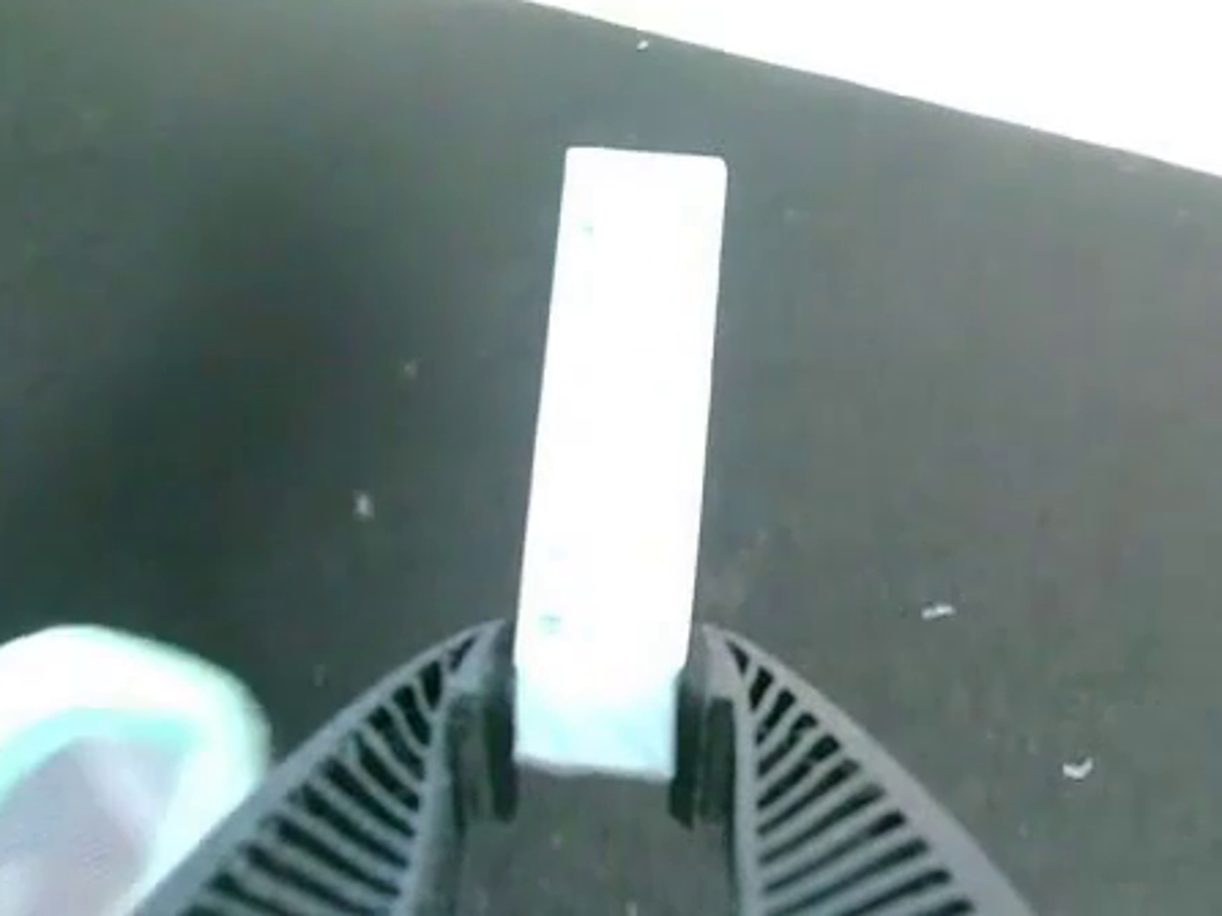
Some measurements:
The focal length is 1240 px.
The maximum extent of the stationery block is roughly 7.1 cm.
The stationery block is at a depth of 13.6 cm.
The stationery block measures 1.9 cm across.
